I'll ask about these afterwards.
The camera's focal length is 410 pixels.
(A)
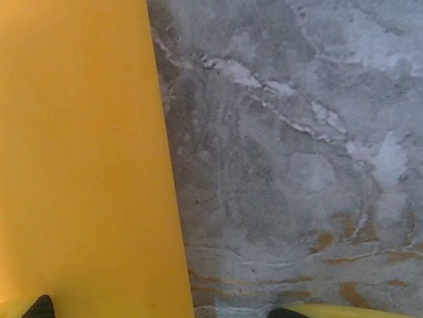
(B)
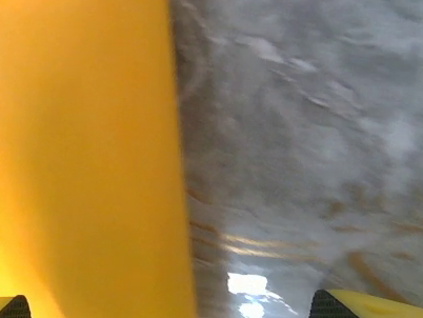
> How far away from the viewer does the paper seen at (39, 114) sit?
Looks like 102 mm.
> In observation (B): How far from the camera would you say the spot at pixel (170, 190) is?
Close to 99 mm.
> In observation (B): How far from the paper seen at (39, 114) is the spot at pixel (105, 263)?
Somewhere around 43 mm.
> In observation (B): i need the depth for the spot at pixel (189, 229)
Around 102 mm.
